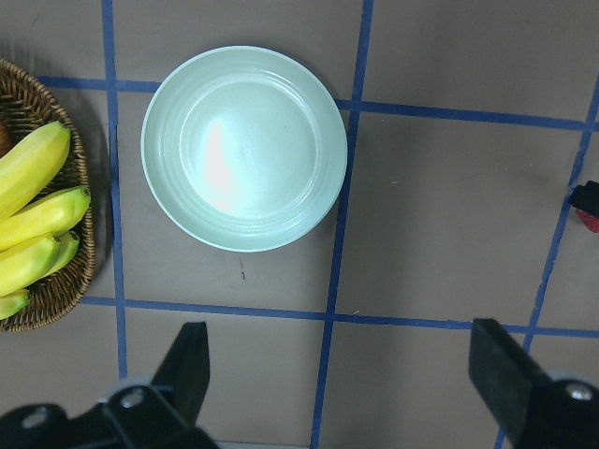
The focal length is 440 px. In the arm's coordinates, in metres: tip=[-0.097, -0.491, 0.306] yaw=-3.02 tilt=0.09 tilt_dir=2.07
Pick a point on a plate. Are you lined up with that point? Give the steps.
Plate: pixel (244, 142)
Where the gripper would land: (314, 177)
Gap right in the image ≈ -0.069 m
Gap up in the image ≈ 0.036 m
Image right, in the arm's axes = (cos(yaw), sin(yaw)) = (cos(-3.02), sin(-3.02)) = (-0.993, -0.121)
Image up, in the arm's axes = (-sin(yaw), cos(yaw)) = (0.121, -0.993)
Move = gap right × image right + gap up × image up = -0.069 × (-0.993, -0.121) + 0.036 × (0.121, -0.993) = (0.073, -0.027) m
Goal = tip + move = (-0.097, -0.491) + (0.073, -0.027) = (-0.024, -0.518) m
Length of the move = √(0.073² + (-0.027)²) = 0.078 m
Lined up (within 0.02 m)? 0.078 ≥ 0.02, so no
